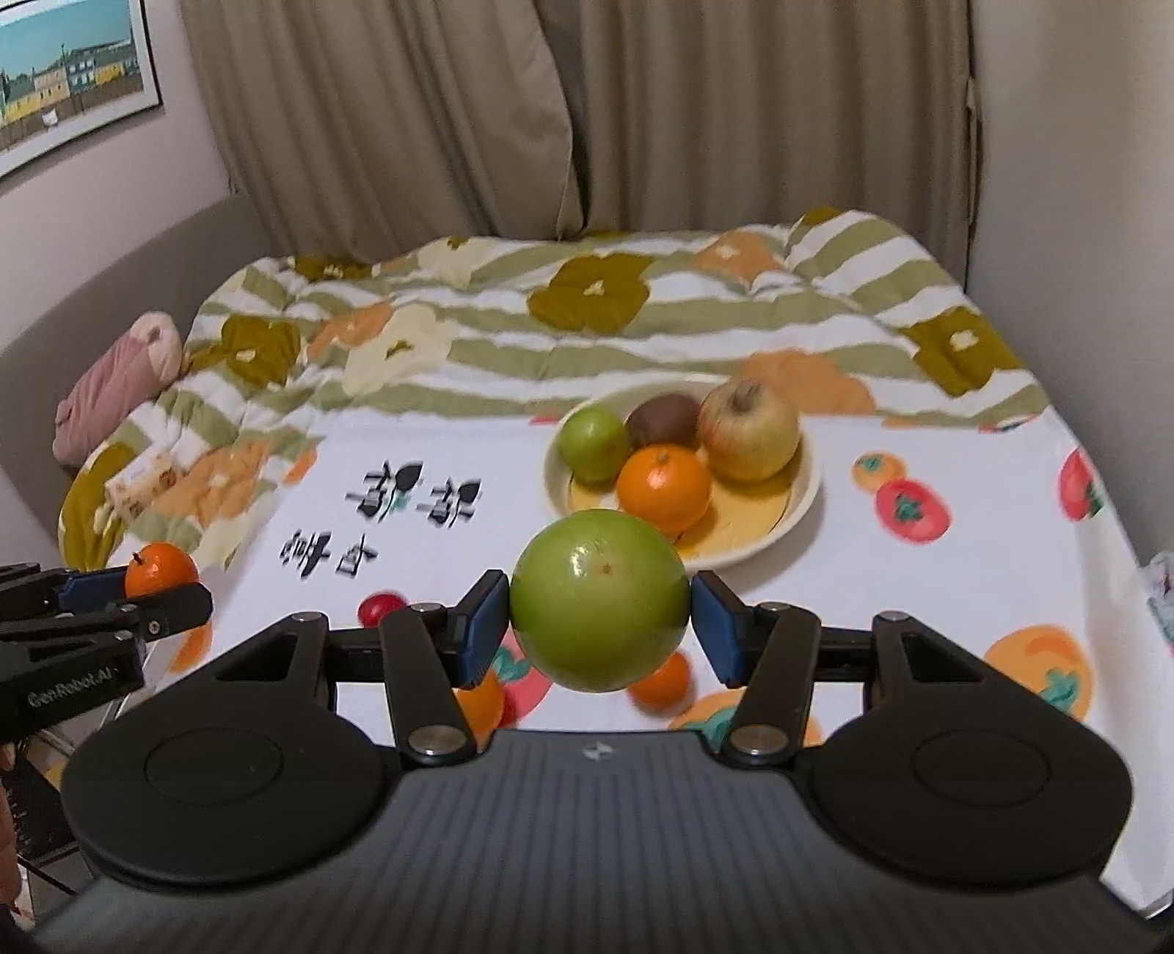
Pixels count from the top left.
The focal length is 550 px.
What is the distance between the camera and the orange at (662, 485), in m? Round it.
0.34 metres

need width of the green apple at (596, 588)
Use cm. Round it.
5 centimetres

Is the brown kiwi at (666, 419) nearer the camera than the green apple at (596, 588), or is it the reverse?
The green apple

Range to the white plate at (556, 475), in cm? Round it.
40 centimetres

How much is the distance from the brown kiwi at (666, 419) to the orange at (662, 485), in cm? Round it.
8 centimetres

